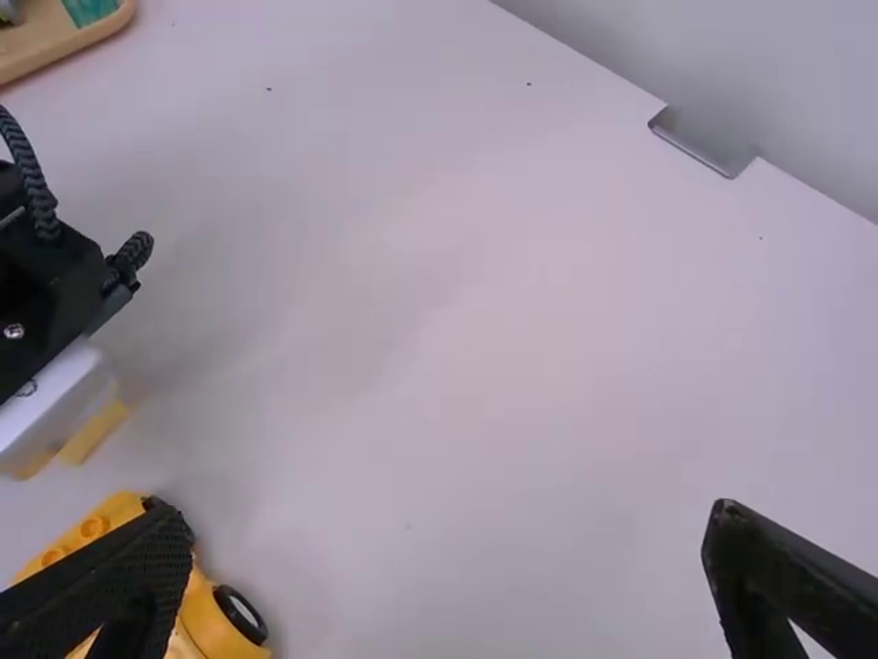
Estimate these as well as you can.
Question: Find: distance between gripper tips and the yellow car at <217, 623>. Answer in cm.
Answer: About 13.5 cm.

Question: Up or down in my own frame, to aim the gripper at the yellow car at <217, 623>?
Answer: Down.

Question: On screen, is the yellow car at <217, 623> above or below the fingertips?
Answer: Below.

